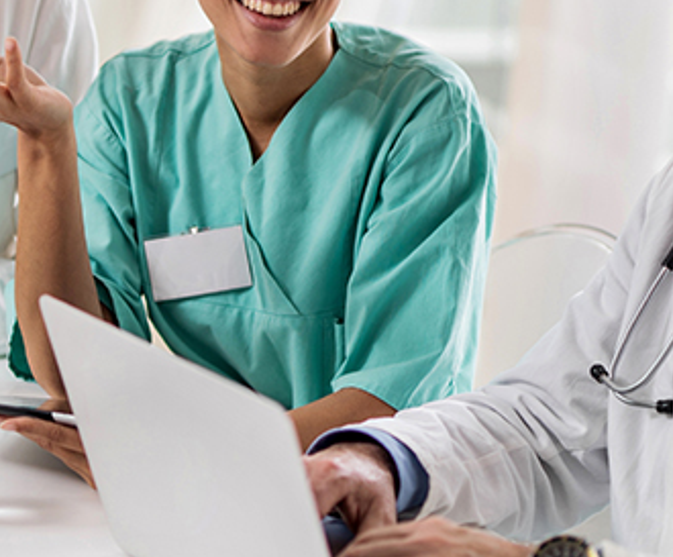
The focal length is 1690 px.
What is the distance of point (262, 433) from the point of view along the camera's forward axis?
123cm

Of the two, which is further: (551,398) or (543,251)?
(543,251)

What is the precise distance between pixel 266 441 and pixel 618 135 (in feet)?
8.30

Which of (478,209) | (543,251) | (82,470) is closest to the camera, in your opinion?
(82,470)

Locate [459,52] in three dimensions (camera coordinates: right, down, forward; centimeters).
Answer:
(32, -58, 432)

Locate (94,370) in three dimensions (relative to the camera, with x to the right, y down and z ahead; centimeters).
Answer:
(-20, 8, 142)

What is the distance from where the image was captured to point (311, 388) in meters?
2.14

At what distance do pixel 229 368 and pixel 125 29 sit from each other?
217 cm

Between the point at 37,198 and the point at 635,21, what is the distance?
6.02 ft

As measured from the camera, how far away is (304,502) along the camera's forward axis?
4.06 feet

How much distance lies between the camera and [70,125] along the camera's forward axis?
82.5 inches

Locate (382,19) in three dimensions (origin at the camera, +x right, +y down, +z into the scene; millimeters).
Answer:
(122, -689, 4455)

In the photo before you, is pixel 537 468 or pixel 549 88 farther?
pixel 549 88

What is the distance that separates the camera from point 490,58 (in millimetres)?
4301

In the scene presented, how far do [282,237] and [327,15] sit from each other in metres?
0.29

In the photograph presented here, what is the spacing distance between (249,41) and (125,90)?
23 centimetres

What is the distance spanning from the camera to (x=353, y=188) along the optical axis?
211 cm

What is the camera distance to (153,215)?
2.24 meters

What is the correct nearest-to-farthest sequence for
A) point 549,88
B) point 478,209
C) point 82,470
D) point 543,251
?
point 82,470, point 478,209, point 543,251, point 549,88

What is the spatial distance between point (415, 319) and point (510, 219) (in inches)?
72.1

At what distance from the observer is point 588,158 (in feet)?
12.0

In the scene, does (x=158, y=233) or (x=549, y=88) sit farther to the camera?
(x=549, y=88)

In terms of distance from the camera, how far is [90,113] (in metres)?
2.26
